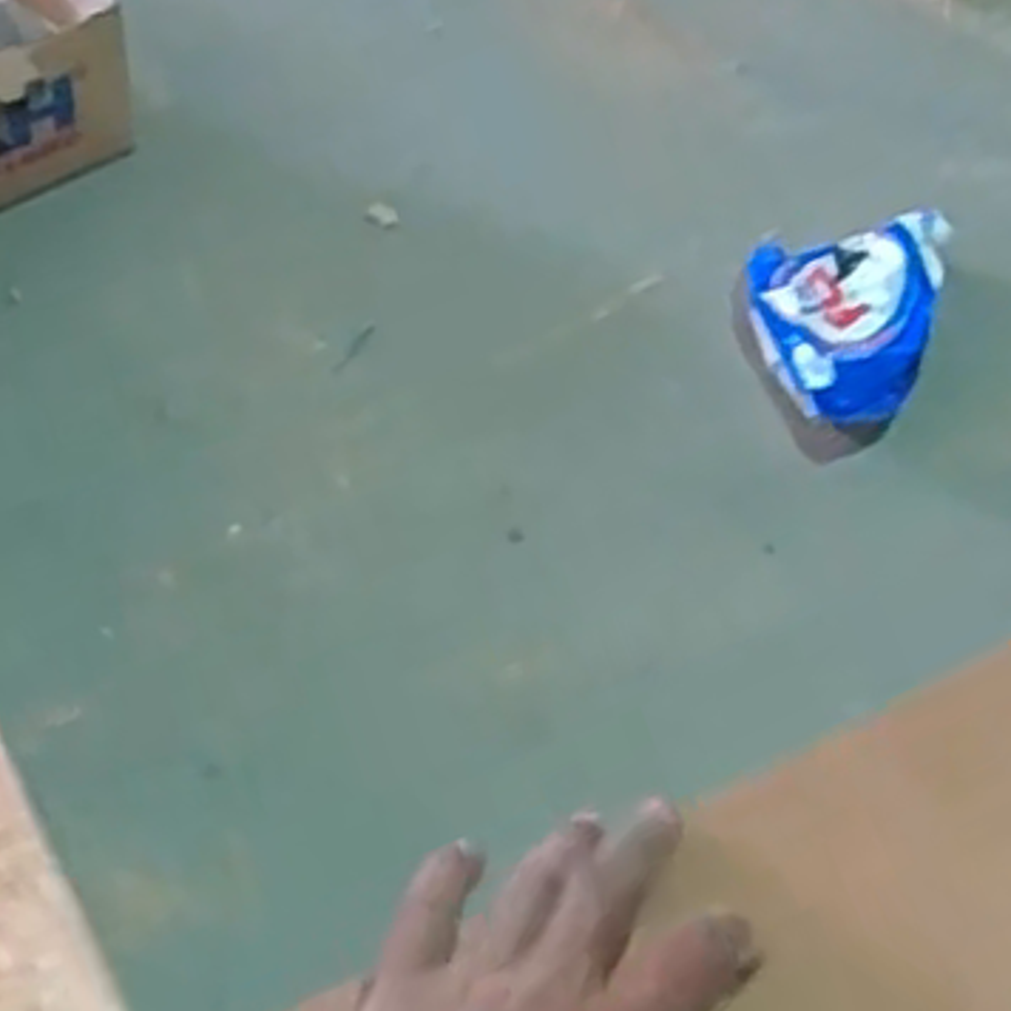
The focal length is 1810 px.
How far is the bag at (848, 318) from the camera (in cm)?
87.1
